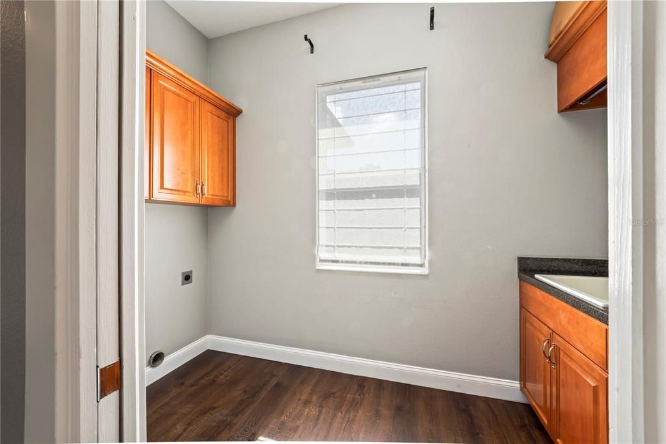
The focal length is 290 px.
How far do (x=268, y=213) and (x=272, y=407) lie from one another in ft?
4.72

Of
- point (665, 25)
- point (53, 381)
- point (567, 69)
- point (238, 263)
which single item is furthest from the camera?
point (238, 263)

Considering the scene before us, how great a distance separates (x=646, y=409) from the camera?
32cm

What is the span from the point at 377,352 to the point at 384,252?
763mm

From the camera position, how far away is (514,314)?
6.40 feet

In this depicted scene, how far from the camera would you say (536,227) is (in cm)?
191

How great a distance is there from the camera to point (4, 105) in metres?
0.53

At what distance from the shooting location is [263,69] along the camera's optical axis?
2533 mm

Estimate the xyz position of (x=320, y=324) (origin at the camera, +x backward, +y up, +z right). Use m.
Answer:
(-2.38, -0.84, -0.10)

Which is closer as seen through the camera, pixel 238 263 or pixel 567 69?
pixel 567 69

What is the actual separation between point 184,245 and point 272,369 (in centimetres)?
126

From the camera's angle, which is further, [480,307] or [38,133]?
[480,307]

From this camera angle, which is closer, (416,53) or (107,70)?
(107,70)

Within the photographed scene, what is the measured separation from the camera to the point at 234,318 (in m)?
2.63

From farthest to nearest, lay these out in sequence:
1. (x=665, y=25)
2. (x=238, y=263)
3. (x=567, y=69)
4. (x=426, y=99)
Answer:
(x=238, y=263), (x=426, y=99), (x=567, y=69), (x=665, y=25)

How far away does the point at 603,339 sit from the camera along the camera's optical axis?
105 cm

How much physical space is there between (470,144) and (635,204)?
1877 millimetres

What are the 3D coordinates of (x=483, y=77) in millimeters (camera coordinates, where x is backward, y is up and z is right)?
(-1998, 996, 1041)

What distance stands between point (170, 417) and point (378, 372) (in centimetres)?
141

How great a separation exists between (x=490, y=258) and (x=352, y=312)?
1.08 meters

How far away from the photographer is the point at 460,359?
6.66ft

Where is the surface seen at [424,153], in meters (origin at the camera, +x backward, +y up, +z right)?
(-2.14, 0.51, 0.68)

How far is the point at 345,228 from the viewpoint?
235 cm
